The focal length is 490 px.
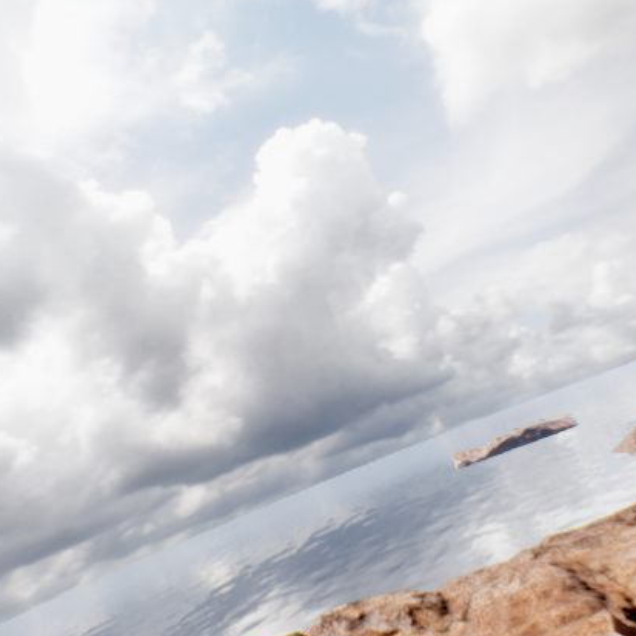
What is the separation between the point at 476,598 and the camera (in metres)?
41.7

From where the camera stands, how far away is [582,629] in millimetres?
24092

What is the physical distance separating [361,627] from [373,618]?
226cm

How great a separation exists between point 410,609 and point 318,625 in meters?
7.77

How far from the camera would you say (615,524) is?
53.5m

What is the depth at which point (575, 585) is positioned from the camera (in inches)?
1387

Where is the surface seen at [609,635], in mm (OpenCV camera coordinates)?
(11716, 12792, 22170)

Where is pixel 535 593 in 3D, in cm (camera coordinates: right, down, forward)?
(1395, 1781, 3498)

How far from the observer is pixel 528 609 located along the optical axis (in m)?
33.3

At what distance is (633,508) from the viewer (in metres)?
57.4

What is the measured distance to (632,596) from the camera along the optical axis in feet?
113

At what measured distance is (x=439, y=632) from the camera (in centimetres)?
3831

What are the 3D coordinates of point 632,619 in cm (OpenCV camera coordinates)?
(1702, 1635, 2983)

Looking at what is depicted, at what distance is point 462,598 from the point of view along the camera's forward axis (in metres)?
42.8
